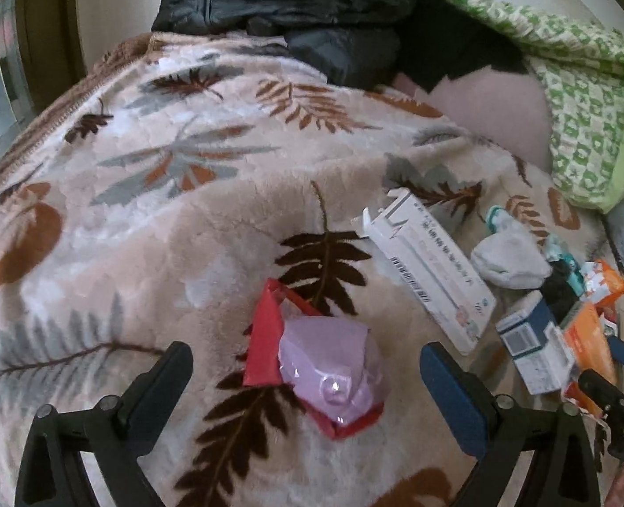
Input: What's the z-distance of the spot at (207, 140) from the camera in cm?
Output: 23
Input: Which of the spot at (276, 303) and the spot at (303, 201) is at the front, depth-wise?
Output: spot at (276, 303)
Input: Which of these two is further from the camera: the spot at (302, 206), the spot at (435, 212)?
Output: spot at (435, 212)
